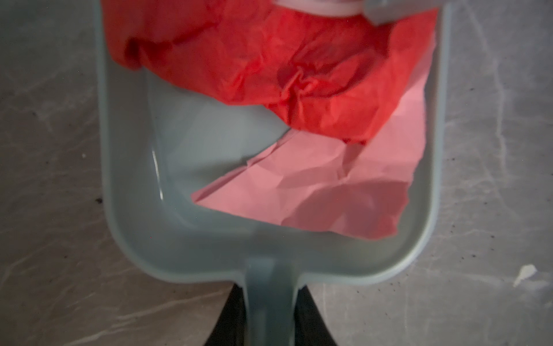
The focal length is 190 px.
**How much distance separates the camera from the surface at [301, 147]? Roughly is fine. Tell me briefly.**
80 mm, roughly.

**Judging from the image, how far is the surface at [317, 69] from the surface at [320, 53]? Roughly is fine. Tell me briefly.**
They're about 5 mm apart.

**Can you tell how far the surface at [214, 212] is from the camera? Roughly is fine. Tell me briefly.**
Looks like 91 mm.

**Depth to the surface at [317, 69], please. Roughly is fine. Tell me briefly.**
Roughly 61 mm.

